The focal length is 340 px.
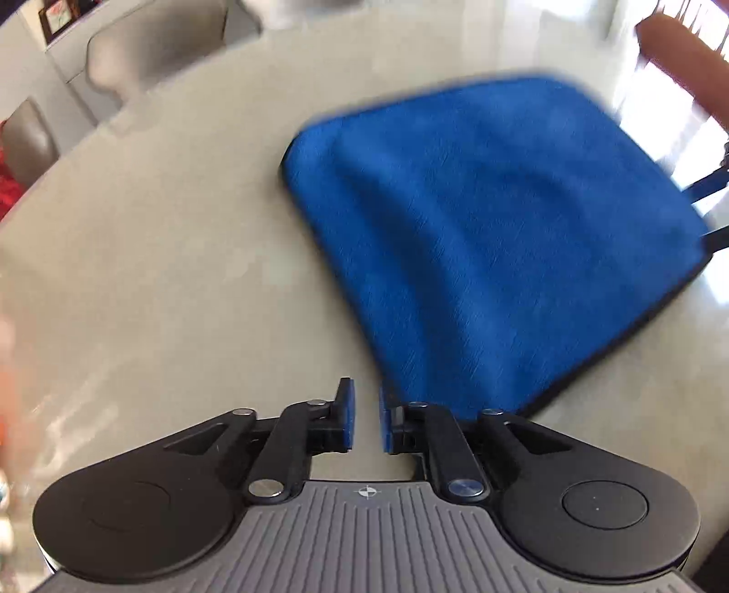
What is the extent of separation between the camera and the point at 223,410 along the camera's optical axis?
0.646 feet

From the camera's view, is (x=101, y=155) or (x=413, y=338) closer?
(x=413, y=338)

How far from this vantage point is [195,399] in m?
0.201

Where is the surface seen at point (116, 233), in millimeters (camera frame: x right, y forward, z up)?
(-252, 269, 74)

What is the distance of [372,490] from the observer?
0.200ft

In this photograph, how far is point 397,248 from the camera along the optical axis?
0.225 metres

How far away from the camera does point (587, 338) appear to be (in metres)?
0.189

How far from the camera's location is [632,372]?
0.591ft

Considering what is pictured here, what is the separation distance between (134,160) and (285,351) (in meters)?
0.328

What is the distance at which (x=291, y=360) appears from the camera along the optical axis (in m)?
0.206

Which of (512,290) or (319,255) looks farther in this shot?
(319,255)

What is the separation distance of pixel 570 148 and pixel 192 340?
0.357 meters

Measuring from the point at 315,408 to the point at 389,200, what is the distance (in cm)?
17.7

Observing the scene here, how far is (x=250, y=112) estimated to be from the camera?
12.47 inches

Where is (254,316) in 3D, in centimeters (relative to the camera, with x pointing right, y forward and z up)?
(-7.6, 22.0, -0.6)

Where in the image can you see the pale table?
[159,273]

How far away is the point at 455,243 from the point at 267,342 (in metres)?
0.139

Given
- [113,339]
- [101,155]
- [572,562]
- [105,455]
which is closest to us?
[572,562]
